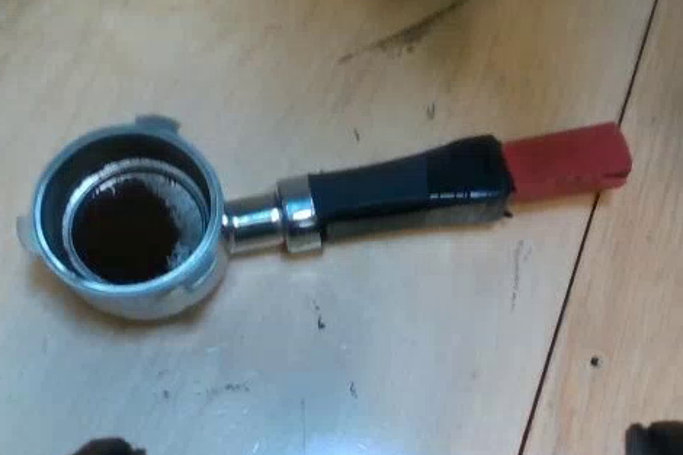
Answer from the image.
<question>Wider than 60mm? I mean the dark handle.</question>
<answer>No</answer>
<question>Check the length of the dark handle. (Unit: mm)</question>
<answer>Roughly 70mm.</answer>
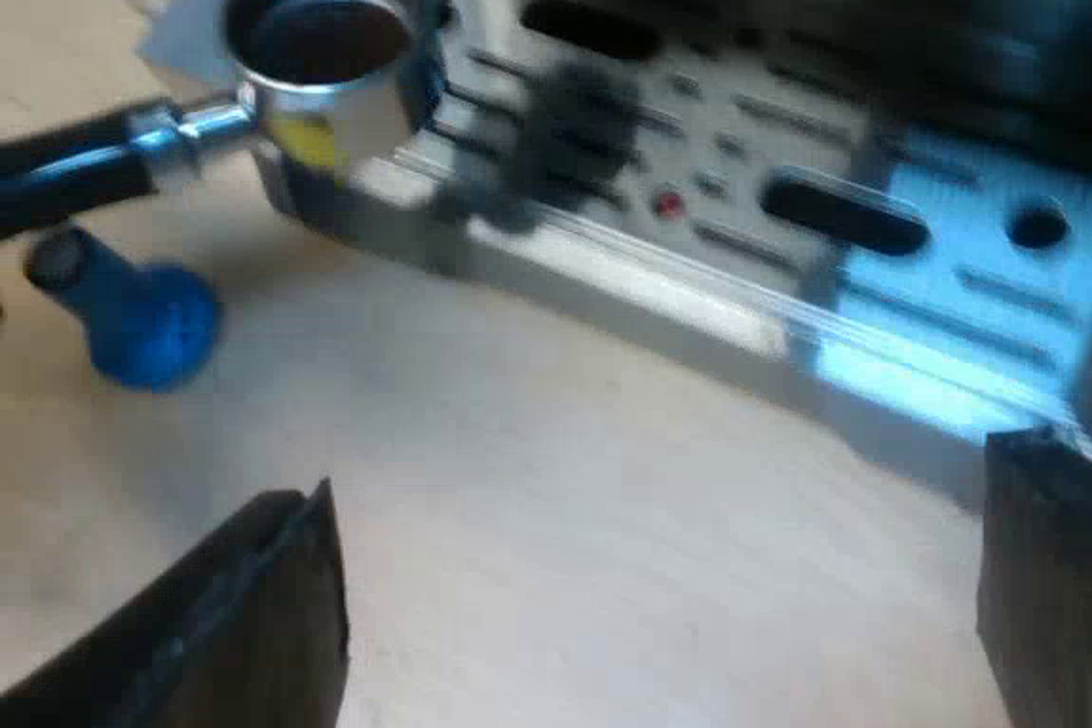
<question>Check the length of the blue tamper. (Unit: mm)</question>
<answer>Roughly 71mm.</answer>
